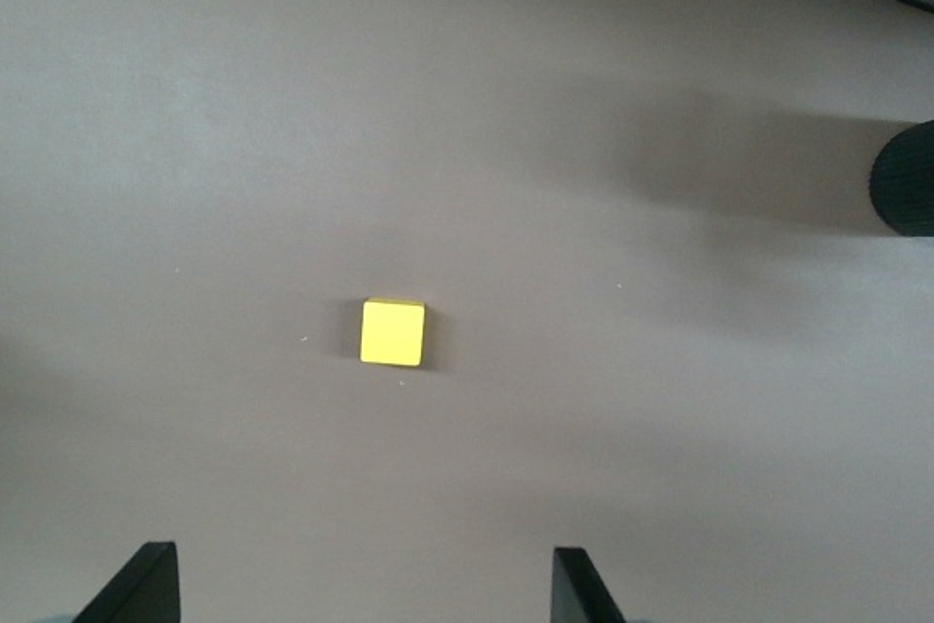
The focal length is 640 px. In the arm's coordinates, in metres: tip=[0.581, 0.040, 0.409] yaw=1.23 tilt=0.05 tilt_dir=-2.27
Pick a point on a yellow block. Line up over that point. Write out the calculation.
Yellow block: pixel (393, 324)
Going straight down, the gripper lands at: (416, 359)
Gap right in the image ≈ -0.019 m
Gap up in the image ≈ 0.029 m
Image right, in the arm's axes = (cos(yaw), sin(yaw)) = (cos(1.23), sin(1.23)) = (0.334, 0.942)
Image up, in the arm's axes = (-sin(yaw), cos(yaw)) = (-0.942, 0.334)
Move = gap right × image right + gap up × image up = -0.019 × (0.334, 0.942) + 0.029 × (-0.942, 0.334) = (-0.034, -0.008) m
Target = tip + move = (0.581, 0.040) + (-0.034, -0.008) = (0.547, 0.032) m
Length of the move = √((-0.034)² + (-0.008)²) = 0.035 m
Lined up to begin with (within 0.02 m)? 0.035 ≥ 0.02, so no
